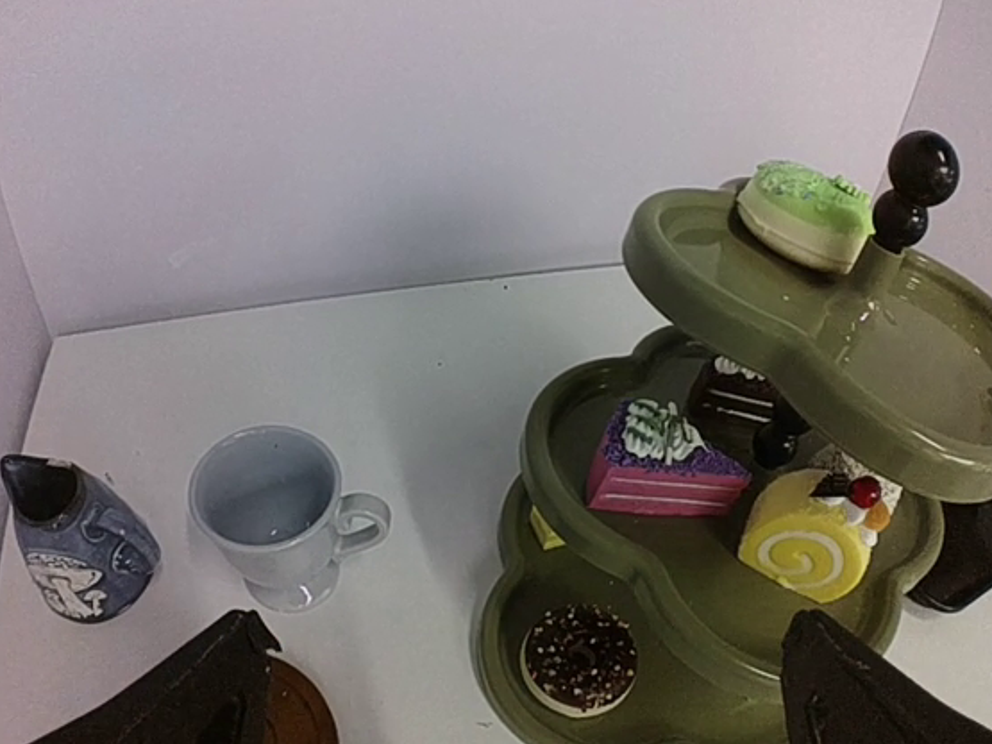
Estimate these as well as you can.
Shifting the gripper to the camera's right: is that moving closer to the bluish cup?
No.
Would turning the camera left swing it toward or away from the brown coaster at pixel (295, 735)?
Toward.
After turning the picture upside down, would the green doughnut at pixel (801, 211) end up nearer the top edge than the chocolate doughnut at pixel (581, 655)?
No.
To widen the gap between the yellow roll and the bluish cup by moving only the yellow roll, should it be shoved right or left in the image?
Right.
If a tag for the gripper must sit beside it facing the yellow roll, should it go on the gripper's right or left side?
Right.
